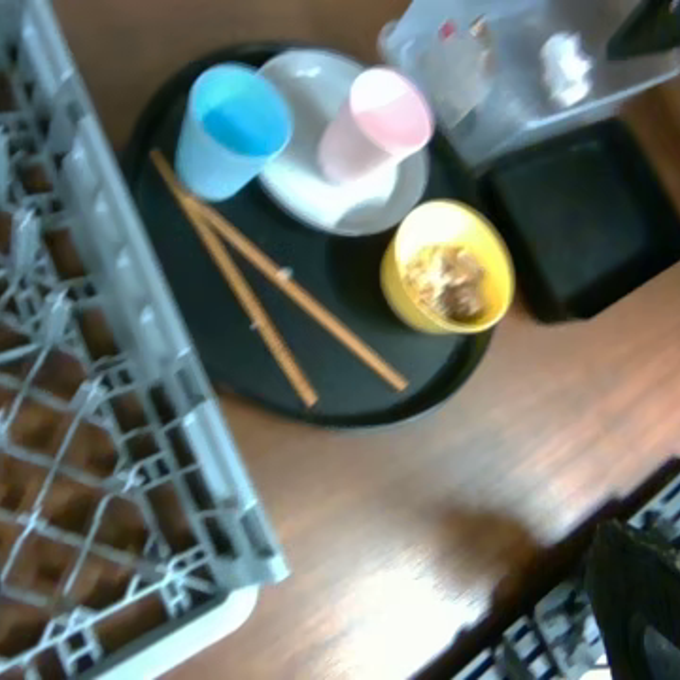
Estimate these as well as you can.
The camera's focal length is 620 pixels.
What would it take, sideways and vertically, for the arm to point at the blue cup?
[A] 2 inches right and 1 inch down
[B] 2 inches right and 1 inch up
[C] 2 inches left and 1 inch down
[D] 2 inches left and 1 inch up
D
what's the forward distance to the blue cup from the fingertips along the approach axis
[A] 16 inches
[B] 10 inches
A
